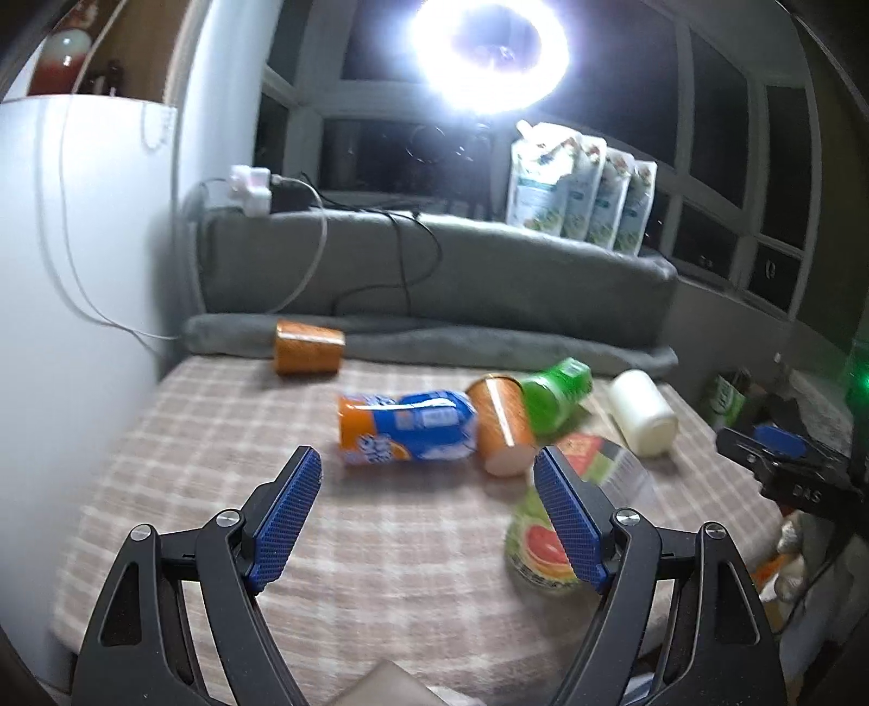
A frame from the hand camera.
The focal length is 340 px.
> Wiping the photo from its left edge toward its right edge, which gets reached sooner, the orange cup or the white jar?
the orange cup
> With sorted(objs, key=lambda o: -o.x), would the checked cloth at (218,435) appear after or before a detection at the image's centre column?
after
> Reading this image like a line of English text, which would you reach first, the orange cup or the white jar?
the orange cup
